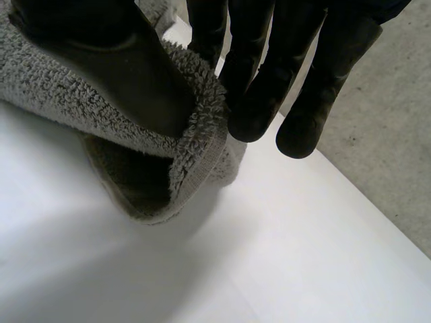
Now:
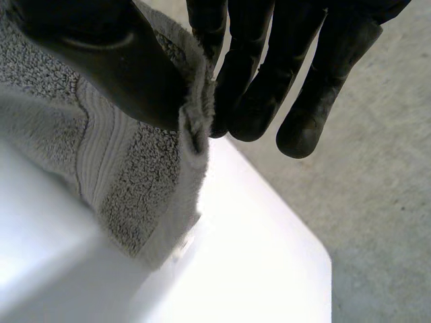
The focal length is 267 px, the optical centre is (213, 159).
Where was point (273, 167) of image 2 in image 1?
[397, 200]
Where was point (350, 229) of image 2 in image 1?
out of view
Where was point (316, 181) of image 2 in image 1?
out of view
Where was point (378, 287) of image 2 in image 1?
out of view
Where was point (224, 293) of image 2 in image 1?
out of view
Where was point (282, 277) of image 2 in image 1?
out of view
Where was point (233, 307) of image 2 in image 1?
out of view
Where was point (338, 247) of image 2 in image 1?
out of view
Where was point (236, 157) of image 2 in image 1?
[349, 187]
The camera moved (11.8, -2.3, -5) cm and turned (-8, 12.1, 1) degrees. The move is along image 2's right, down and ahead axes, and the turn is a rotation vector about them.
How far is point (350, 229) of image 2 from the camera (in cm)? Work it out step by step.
Match in image 1: out of view, so can't triangulate
Estimated depth ≈ 67.8 cm
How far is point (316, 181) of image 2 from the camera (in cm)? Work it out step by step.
Match in image 1: out of view, so can't triangulate
Estimated depth ≈ 68.5 cm
